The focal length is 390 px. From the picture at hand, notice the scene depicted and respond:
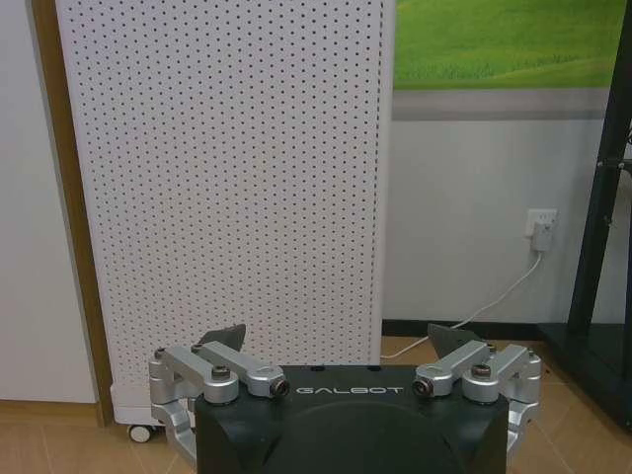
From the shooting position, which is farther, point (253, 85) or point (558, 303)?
point (558, 303)

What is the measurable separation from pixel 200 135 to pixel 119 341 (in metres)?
0.44

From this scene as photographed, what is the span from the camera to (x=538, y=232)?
1.15 meters

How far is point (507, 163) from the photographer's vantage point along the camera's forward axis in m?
1.14

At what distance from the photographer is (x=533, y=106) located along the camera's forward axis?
1.09 metres

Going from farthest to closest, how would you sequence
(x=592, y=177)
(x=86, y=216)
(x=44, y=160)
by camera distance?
(x=592, y=177), (x=86, y=216), (x=44, y=160)

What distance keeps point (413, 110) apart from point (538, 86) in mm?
348

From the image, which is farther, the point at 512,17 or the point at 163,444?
the point at 512,17

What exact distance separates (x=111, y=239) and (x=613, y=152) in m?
1.18

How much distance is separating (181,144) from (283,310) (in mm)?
350

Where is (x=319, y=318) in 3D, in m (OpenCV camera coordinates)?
(0.004, 0.143, 0.735)

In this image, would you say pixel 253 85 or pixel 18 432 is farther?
pixel 18 432

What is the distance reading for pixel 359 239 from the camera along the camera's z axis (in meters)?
0.69

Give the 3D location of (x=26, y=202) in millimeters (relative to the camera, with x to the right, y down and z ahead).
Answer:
(-558, -77, 740)

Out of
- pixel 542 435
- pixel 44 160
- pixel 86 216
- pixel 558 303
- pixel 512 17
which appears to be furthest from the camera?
pixel 558 303

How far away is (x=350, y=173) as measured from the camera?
2.177ft

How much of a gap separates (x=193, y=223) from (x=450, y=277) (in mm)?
855

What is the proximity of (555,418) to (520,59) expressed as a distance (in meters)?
0.93

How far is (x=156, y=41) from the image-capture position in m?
0.63

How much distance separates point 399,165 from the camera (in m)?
1.16

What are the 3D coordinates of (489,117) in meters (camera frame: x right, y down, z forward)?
(0.493, -0.360, 1.107)

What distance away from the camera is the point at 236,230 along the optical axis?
2.308 feet

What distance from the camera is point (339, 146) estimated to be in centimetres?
65.3
